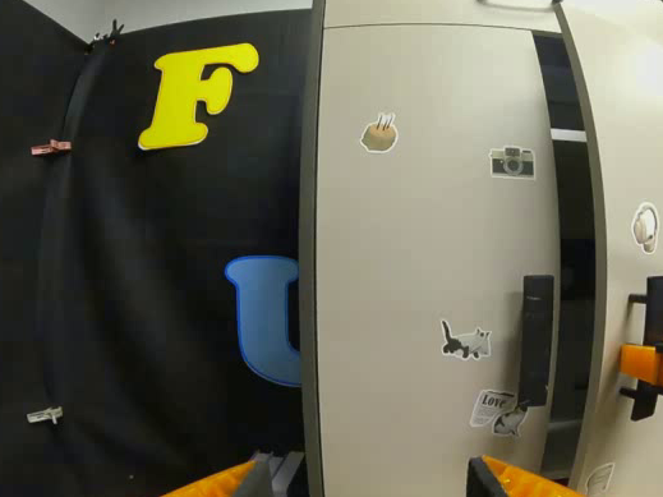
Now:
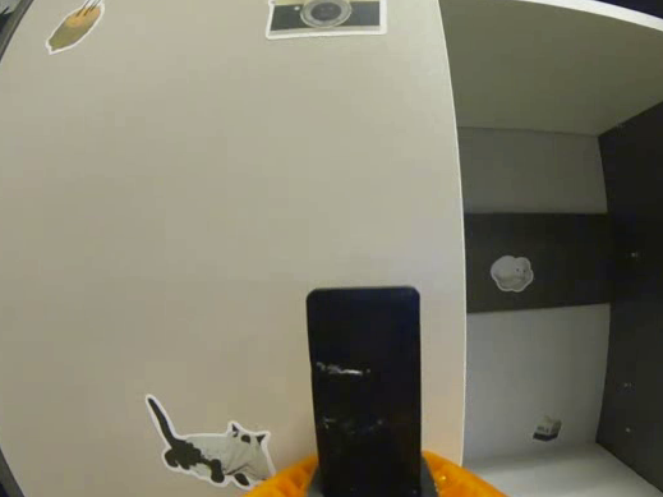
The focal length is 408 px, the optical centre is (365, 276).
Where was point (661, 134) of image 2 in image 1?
hidden
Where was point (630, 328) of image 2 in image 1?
hidden
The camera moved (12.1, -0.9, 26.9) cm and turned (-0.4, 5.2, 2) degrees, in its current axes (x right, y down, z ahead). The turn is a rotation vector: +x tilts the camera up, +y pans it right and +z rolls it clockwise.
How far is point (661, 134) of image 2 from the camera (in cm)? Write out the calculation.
Same point in image 1: hidden, so can't triangulate
Depth by eye ≈ 30.8 cm
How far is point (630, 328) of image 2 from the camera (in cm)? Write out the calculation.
Same point in image 1: hidden, so can't triangulate
Depth by eye ≈ 40.7 cm
